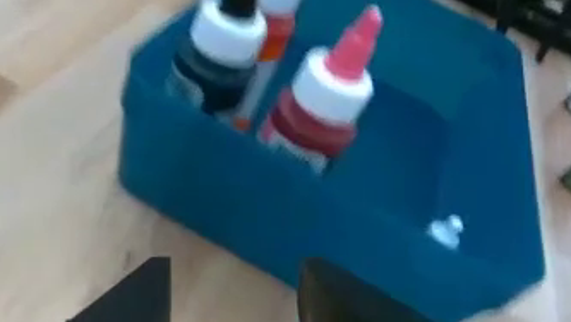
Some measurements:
Q: Would you say the spot at pixel (54, 228) lies more than 10 centimetres from where the camera is? (Y/N)
A: Y
Q: Would you say the spot at pixel (242, 28) lies more than 11 centimetres from where the camera is? (Y/N)
A: Y
Q: Would you say the spot at pixel (472, 95) lies more than 63 centimetres from where the camera is? (Y/N)
A: N
Q: Would you say the spot at pixel (285, 286) lies more than 20 centimetres from where the camera is? (Y/N)
A: Y
Q: Would you say the spot at pixel (482, 175) lies more than 20 centimetres from where the camera is? (Y/N)
A: Y
Q: Would you say the spot at pixel (232, 177) lies more than 10 centimetres from where the camera is? (Y/N)
A: Y
Q: Give me the direct distance from the spot at pixel (312, 269) to the spot at pixel (232, 177). Give it in cm. Number only.
A: 14
Q: What is the distance between the camera and the spot at pixel (312, 269)? Give it in cm. Number only.
A: 10
